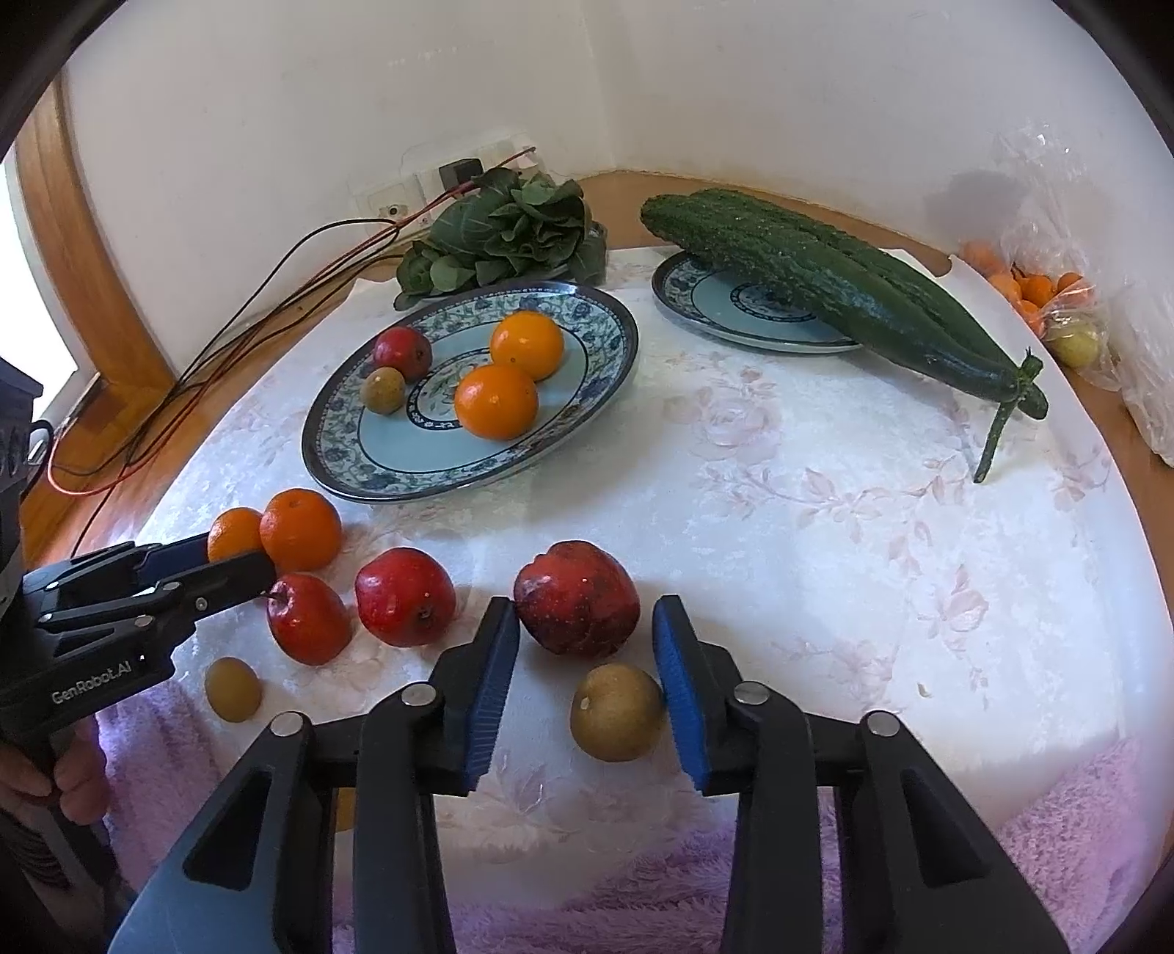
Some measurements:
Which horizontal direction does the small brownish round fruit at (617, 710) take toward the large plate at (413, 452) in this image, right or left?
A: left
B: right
A
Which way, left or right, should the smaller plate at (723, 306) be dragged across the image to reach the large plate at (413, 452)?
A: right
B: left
B
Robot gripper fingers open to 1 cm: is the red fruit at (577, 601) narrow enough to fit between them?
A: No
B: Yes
A
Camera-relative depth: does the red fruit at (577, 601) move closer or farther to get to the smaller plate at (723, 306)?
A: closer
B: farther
B
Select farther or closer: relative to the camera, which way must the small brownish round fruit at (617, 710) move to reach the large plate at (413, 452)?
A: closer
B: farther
B
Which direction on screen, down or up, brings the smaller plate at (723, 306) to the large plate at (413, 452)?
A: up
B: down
B
